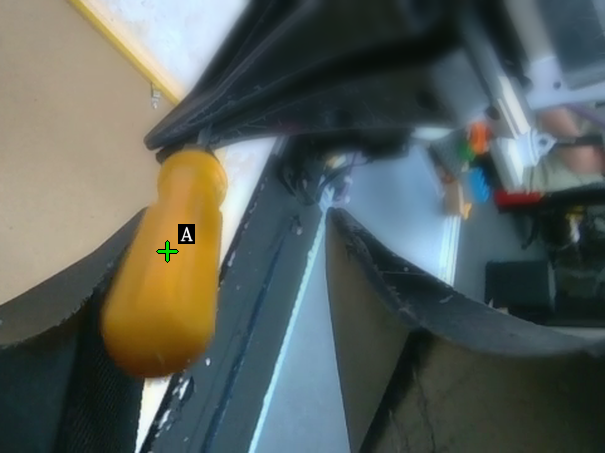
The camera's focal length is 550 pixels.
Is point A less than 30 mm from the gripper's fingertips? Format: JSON {"estimate": false}
